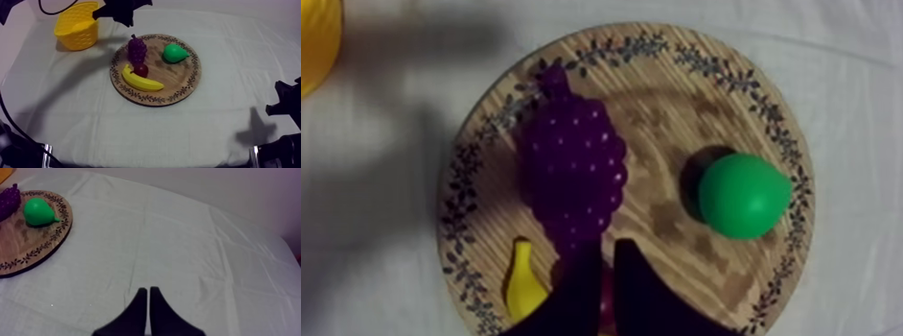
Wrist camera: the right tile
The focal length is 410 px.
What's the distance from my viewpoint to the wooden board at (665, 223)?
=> Approximately 12.7in.
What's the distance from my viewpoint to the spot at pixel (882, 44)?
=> Approximately 14.7in.
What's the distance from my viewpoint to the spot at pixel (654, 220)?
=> Approximately 12.6in.
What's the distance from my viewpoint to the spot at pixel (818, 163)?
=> Approximately 14.1in.
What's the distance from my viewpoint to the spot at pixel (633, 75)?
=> Approximately 11.8in.
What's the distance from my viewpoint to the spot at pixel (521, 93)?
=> Approximately 11.1in.
